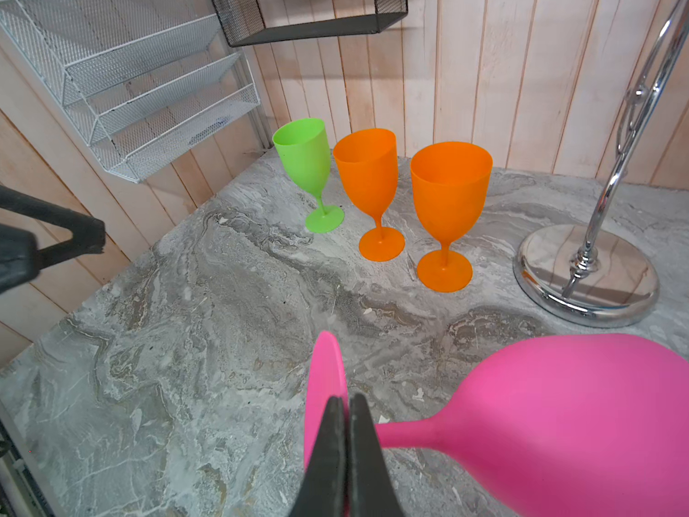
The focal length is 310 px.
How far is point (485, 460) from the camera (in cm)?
12.1
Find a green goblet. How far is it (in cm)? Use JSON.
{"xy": [312, 146], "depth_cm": 44.7}
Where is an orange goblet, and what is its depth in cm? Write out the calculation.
Pixel: (449, 167)
Opposite edges: (428, 287), (455, 142)
Size in the image = √((455 - 428)² + (287 - 142)²) = 147 px
Real size ≈ 18.4 cm
Distance = focal length · real size / size in the image = 310 · 18.4 / 147 = 38.8 cm
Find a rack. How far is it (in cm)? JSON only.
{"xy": [108, 31], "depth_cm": 53.8}
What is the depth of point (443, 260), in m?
0.430
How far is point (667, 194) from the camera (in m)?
0.461
